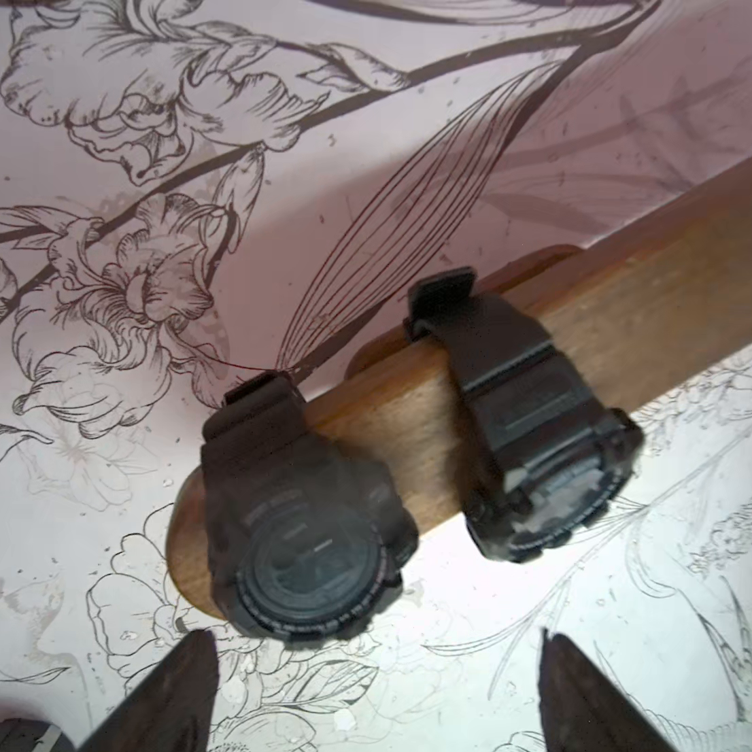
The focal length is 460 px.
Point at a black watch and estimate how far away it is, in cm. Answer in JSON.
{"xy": [307, 536], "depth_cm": 10.6}
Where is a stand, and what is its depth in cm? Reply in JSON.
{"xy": [669, 304], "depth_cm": 13.3}
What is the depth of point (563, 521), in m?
0.128
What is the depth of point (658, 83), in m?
0.211
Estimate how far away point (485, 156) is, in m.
0.205
